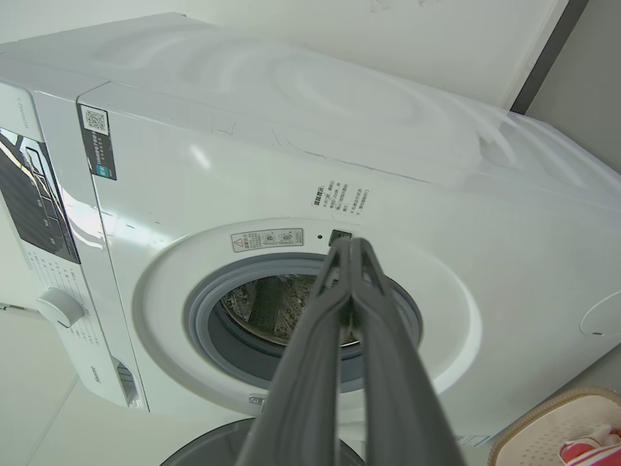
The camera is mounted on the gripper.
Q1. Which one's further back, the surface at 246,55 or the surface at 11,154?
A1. surface at 246,55

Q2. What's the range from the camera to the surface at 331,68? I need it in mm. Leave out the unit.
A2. 587

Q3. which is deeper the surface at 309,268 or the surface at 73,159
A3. surface at 309,268

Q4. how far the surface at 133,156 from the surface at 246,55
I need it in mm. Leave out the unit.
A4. 296

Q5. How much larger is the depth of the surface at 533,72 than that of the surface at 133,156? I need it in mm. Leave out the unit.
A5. 414

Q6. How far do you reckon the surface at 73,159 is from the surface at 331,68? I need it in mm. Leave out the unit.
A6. 451

